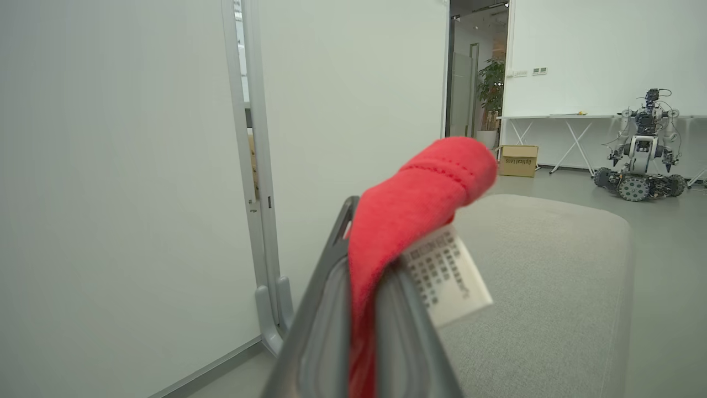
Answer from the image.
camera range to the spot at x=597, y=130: 302.3 cm
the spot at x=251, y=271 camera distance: 76.1 cm
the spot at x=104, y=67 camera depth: 47.8 cm
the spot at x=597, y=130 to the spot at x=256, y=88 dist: 386.9 cm
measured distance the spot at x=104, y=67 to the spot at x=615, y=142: 410.9 cm
